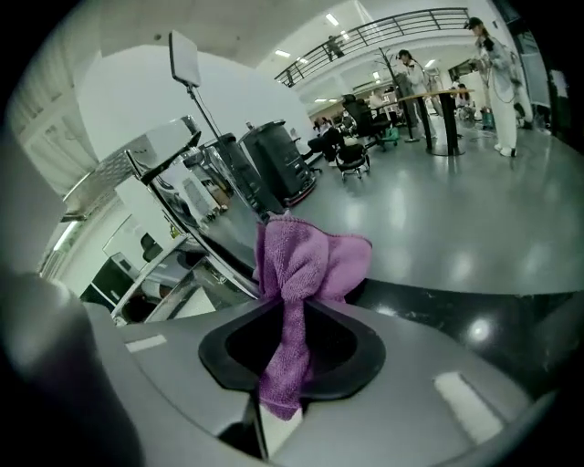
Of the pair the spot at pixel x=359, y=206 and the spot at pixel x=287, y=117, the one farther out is the spot at pixel x=287, y=117.
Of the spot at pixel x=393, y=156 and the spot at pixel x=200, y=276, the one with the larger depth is the spot at pixel x=393, y=156.
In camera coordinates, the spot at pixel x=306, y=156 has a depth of 210 centimetres.
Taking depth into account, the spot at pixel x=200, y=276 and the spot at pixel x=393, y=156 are 243 centimetres apart.
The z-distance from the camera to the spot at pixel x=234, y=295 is 18 centimetres.
